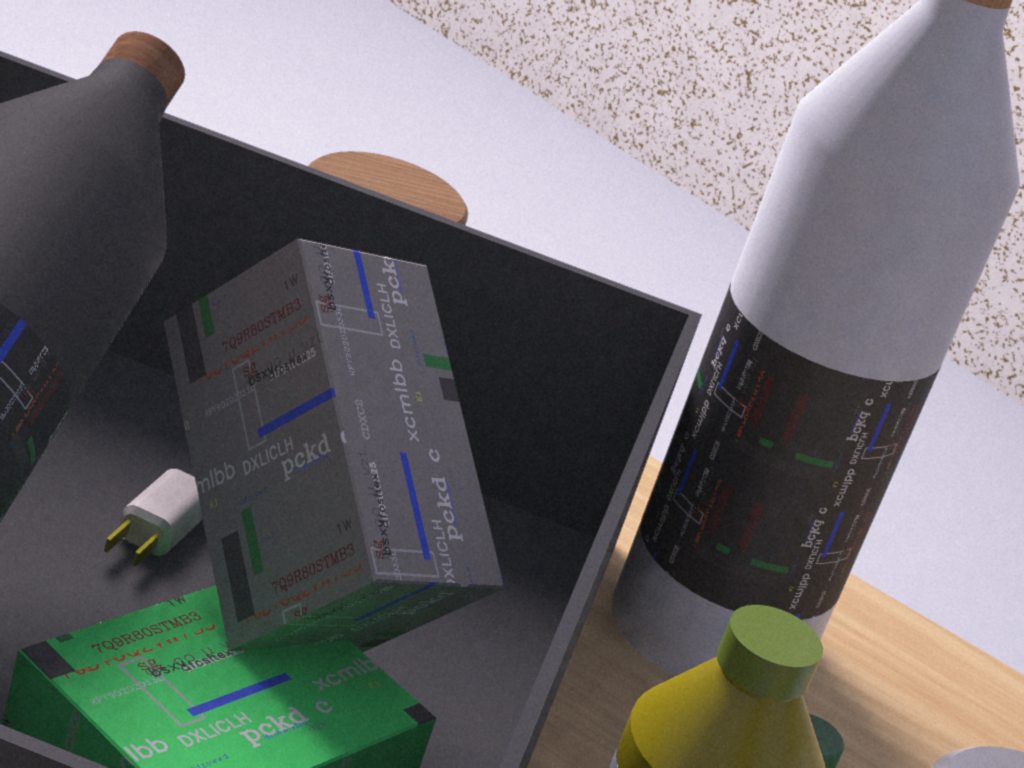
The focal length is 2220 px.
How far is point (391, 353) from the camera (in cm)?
77.5
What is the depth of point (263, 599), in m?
0.76
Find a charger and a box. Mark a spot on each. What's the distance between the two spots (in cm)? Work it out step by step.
Charger: at (159, 516), depth ~ 86.5 cm
Box: at (330, 451), depth ~ 74.2 cm
Offset in the image plane ~ 8.2 cm
Depth offset = 86.5 - 74.2 = 12.3 cm
Distance = sqrt(offset in the image plane**2 + depth offset**2) = sqrt(8.2**2 + 12.3**2) = 14.8 cm
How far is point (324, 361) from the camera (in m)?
0.75
